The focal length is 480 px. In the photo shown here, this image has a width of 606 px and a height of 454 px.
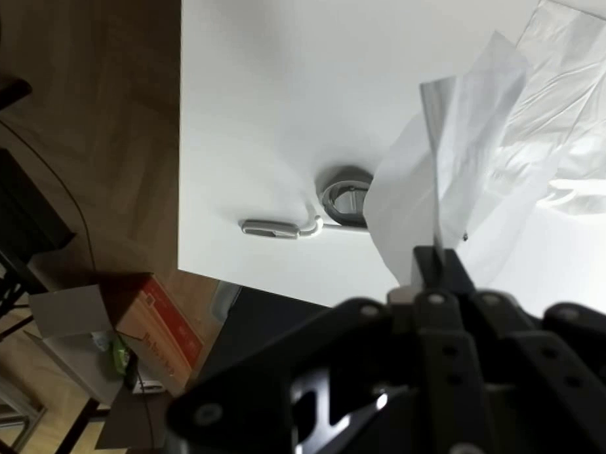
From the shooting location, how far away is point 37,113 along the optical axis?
153.3cm

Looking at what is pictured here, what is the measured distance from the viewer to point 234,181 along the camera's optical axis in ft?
2.130

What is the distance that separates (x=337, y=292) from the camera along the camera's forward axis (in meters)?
0.736

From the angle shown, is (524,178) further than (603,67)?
Yes

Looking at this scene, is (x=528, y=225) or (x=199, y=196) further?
(x=199, y=196)

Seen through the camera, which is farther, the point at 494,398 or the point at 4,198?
the point at 4,198

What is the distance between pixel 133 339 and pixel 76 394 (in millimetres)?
1166

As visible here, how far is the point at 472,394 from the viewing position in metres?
0.082

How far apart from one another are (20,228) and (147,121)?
645 millimetres

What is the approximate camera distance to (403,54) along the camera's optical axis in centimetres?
50.5

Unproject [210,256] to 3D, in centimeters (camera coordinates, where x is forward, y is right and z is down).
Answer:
(74.3, -13.8, 4.5)

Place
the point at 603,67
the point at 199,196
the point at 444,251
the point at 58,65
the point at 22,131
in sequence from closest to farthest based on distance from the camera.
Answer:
1. the point at 444,251
2. the point at 603,67
3. the point at 199,196
4. the point at 58,65
5. the point at 22,131

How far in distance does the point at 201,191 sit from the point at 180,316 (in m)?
1.409

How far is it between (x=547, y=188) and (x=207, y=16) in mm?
438

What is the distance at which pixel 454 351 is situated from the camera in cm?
9.6

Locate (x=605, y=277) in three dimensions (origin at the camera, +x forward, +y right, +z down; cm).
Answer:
(62.3, 41.5, 6.9)

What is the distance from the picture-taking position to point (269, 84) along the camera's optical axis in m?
0.558

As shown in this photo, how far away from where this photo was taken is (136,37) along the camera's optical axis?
51.82 inches

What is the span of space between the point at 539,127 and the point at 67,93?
136.6 centimetres

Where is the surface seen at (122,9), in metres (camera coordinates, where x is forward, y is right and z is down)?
(1.280, -0.457, -0.556)

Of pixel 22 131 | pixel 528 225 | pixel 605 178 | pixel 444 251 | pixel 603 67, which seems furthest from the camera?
pixel 22 131

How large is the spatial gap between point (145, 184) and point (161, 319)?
1.770 feet

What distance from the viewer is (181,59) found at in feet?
1.848
